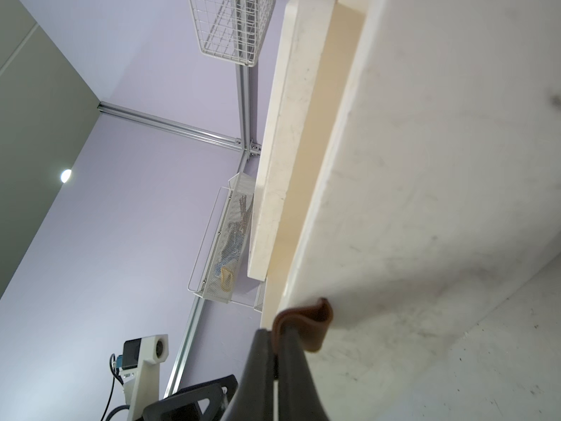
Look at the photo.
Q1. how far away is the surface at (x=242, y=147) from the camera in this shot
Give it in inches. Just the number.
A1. 32

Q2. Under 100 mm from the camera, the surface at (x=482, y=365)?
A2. nope

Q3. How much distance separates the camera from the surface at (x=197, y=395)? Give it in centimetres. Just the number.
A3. 26

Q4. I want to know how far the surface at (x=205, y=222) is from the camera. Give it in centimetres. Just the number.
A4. 76

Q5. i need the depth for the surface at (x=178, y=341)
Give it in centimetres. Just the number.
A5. 68

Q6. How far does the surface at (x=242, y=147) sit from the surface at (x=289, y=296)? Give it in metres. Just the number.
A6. 0.76

